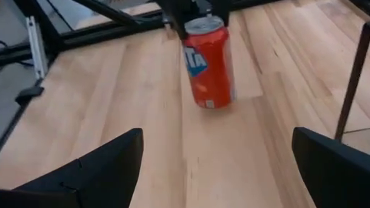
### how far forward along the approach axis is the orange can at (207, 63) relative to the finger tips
22.4 cm

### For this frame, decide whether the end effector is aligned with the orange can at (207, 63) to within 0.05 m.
yes

